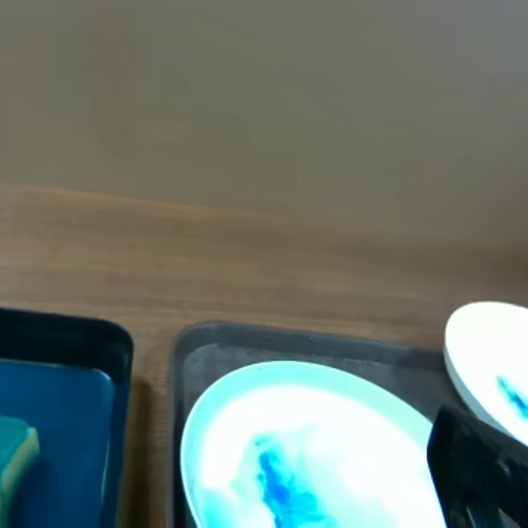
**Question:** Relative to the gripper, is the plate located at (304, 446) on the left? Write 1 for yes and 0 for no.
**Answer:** 0

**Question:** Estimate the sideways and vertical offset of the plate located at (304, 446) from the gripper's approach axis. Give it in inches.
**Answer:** 3 to the right, 7 down

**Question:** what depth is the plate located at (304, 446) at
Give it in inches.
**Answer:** 12

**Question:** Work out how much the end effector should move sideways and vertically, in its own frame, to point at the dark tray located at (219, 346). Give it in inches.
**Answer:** 1 to the right, 6 down

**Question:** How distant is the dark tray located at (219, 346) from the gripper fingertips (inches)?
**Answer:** 11

